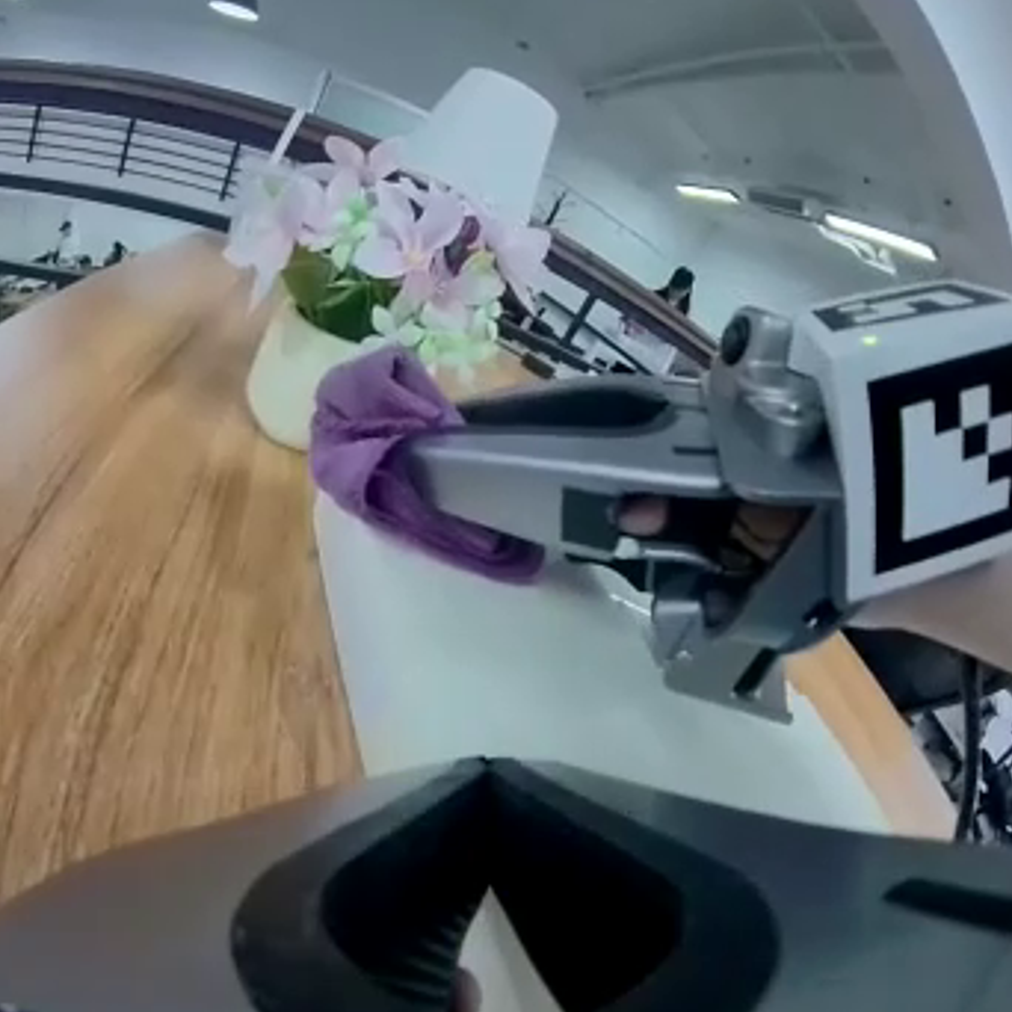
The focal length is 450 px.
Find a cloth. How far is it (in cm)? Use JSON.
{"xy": [389, 451], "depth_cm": 15.2}
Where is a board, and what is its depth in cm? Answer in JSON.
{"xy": [486, 664], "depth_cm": 14.5}
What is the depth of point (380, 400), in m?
0.154
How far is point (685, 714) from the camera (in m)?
0.153
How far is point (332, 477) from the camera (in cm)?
15.2
